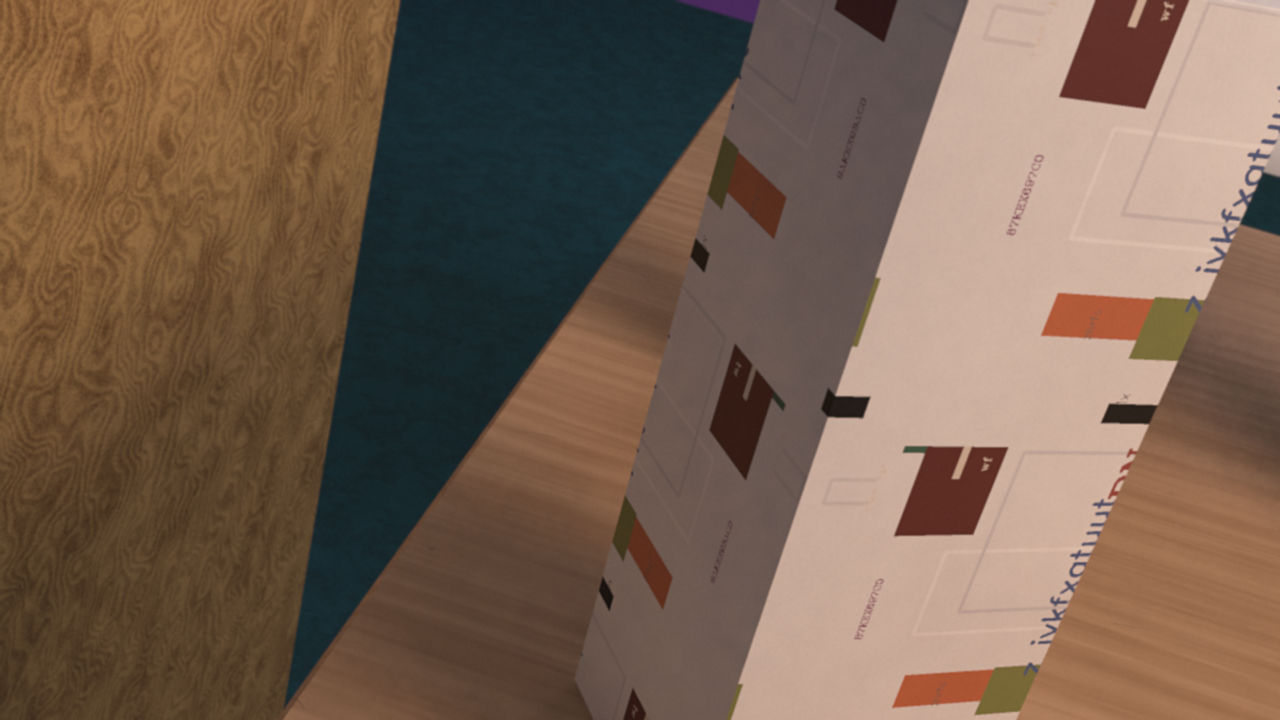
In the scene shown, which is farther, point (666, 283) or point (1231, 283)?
point (1231, 283)

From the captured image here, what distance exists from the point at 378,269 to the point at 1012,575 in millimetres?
2267

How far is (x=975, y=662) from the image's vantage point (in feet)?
1.015

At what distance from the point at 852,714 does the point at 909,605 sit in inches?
1.12

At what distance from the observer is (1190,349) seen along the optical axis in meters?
0.676

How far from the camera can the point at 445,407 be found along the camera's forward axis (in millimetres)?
2137

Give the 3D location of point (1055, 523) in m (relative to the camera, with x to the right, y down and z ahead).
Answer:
(0.084, 0.033, 0.296)

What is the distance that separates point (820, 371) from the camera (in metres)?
0.263

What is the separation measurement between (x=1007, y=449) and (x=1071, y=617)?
0.609ft

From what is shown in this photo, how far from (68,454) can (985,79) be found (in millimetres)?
576

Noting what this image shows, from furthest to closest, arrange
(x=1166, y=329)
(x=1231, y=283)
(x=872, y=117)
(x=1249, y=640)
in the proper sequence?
1. (x=1231, y=283)
2. (x=1249, y=640)
3. (x=1166, y=329)
4. (x=872, y=117)

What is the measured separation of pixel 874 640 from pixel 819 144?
10.1cm

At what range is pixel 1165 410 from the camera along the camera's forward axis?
0.605 metres

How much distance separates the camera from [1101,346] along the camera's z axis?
0.903 feet

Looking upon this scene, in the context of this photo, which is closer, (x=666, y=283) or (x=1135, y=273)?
(x=1135, y=273)

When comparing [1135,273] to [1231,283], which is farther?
[1231,283]

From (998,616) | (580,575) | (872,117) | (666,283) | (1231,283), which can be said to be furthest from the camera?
(1231,283)

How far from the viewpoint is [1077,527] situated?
0.299m

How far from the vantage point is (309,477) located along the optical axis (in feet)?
3.585

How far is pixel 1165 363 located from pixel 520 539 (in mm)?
193

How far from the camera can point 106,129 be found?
64.0cm

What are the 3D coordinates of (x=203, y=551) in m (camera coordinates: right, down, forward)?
(-0.274, 0.120, 0.921)

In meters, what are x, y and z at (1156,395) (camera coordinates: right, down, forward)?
(0.101, 0.007, 0.287)
